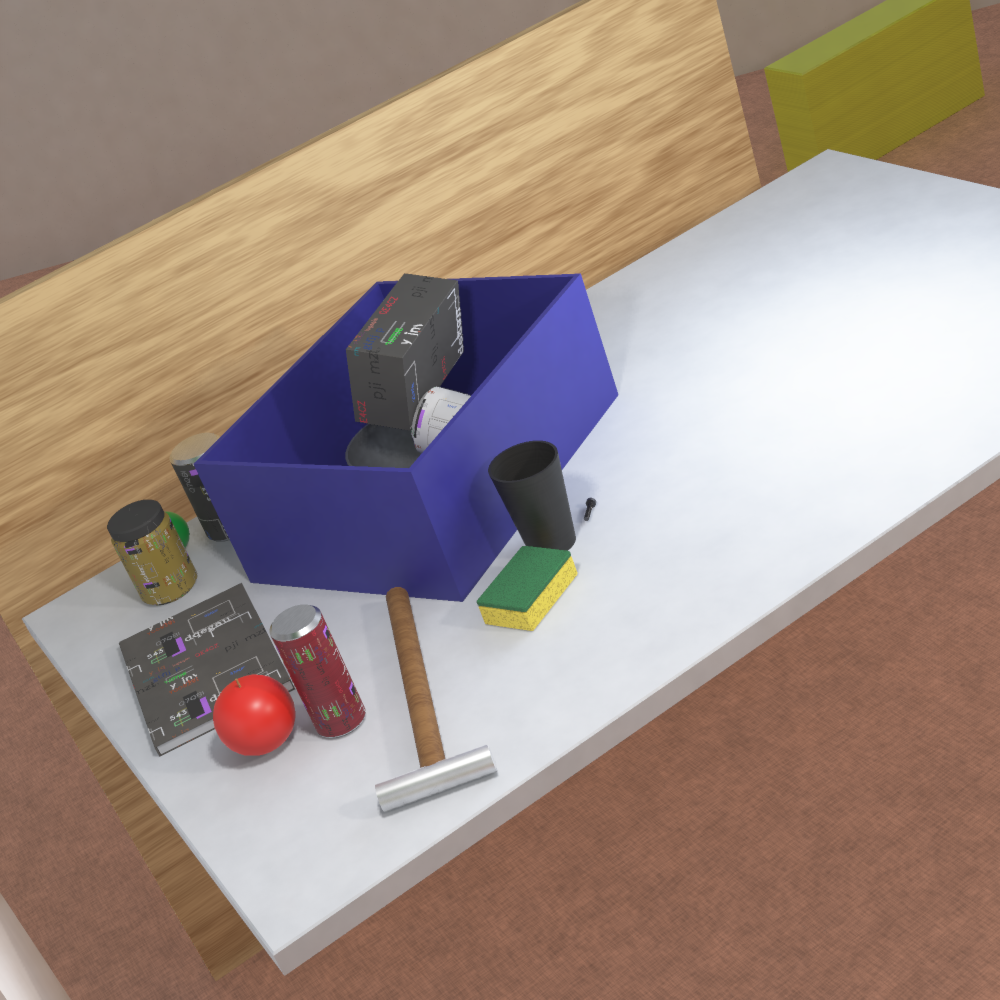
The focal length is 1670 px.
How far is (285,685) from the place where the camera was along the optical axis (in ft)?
5.70

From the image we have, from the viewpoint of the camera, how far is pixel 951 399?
1.81 meters

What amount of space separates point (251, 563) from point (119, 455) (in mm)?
429

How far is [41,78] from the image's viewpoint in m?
5.31

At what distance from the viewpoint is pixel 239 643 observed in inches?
71.67

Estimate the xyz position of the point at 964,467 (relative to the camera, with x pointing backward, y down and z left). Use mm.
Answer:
(-1704, -33, -474)

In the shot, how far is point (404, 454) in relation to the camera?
2.06 m

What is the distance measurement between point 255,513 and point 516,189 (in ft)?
2.64

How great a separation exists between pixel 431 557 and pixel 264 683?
231 millimetres

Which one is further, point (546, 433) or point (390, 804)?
point (546, 433)

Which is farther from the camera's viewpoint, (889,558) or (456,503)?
(889,558)

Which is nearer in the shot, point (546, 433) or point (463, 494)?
point (463, 494)

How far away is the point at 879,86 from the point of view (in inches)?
169.11

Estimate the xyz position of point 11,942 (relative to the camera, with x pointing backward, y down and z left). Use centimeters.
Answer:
(-177.2, 46.9, 51.8)

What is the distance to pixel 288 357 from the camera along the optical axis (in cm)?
234.0

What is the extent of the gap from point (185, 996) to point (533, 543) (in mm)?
1229

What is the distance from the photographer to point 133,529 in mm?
1904

